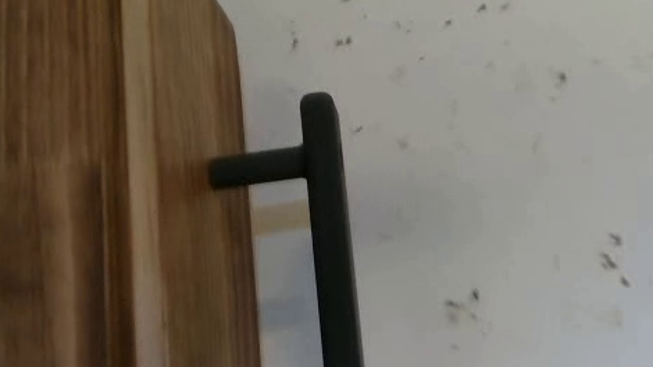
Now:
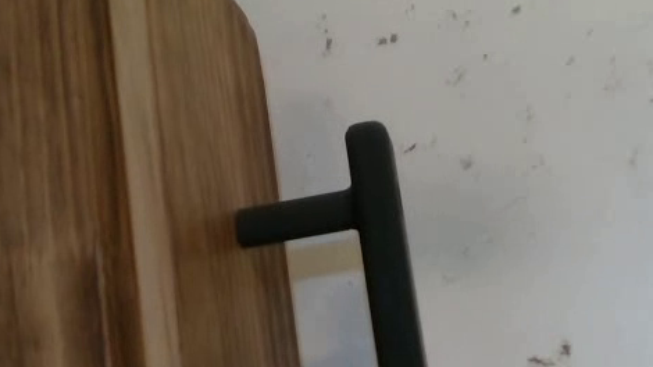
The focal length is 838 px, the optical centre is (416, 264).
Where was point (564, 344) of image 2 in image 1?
[474, 291]
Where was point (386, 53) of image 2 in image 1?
[343, 53]
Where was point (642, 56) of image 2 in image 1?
[547, 64]
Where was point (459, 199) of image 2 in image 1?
[395, 172]
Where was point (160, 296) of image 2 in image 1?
[147, 203]
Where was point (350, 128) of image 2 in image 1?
[304, 97]
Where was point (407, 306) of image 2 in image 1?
[342, 236]
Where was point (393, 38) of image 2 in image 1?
[348, 40]
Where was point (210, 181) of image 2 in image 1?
[190, 131]
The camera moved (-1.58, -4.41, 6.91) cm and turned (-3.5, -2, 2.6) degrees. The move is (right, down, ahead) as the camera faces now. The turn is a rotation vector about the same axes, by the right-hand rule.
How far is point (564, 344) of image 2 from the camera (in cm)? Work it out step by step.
Match in image 1: (474, 291)
Lens distortion: small
Corrected for the turn = (474, 291) rotated by (3.5, 2, -2.6) degrees = (503, 236)
Disparity in y = 236 − 344 = -108 px
Pixels from centre = 236 − 264 = -28 px
Depth = (focal length × move down − pixels from centre × move ahead) / disparity = (838 × (-4.41) − (-28) × 6.91) / (-108) = (-3695.58 − (-193.48)) / (-108) = -3502.1 / (-108) = 32.4 cm
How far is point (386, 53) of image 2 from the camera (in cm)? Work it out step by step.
Match in image 1: (343, 53)
Lens distortion: small
Corrected for the turn = (343, 53) rotated by (3.5, 2, -2.6) degrees = (361, 1)
Disparity in y = 1 − 53 = -52 px
Pixels from centre = 1 − 264 = -263 px
Depth = (focal length × move down − pixels from centre × move ahead) / disparity = (838 × (-4.41) − (-263) × 6.91) / (-52) = (-3695.58 − (-1817.33)) / (-52) = -1878.25 / (-52) = 36.1 cm
